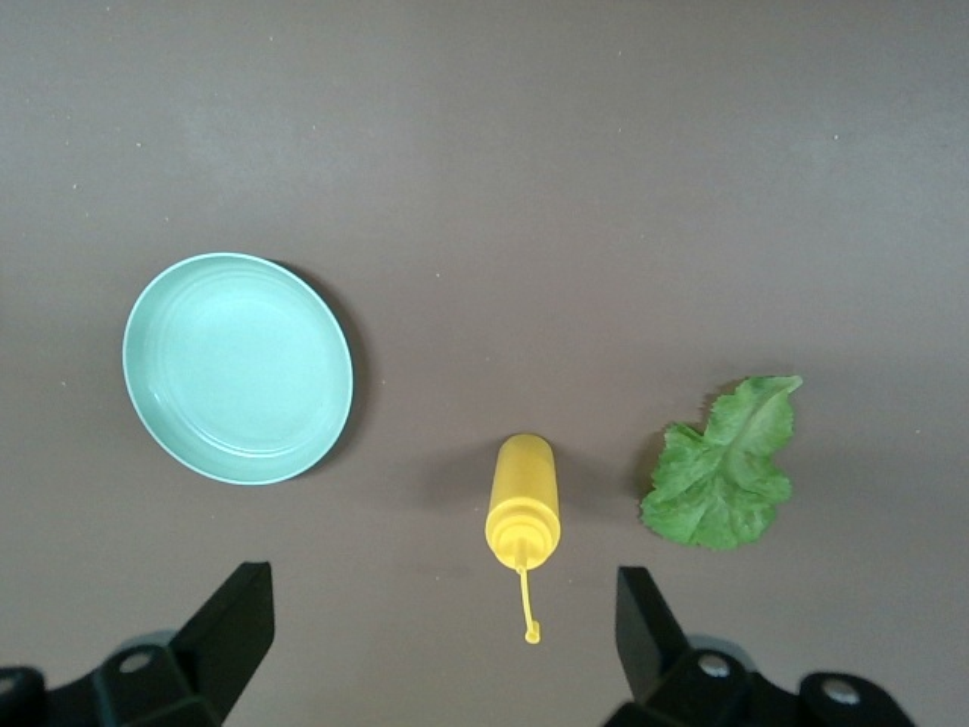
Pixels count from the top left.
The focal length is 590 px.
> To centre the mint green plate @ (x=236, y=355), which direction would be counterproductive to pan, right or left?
Right
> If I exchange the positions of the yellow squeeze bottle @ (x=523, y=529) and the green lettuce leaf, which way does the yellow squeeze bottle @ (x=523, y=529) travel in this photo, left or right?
Right
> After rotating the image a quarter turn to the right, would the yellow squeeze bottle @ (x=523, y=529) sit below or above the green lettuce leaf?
Above
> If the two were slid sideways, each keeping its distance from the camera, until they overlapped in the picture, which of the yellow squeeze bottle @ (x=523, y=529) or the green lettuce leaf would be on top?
The yellow squeeze bottle
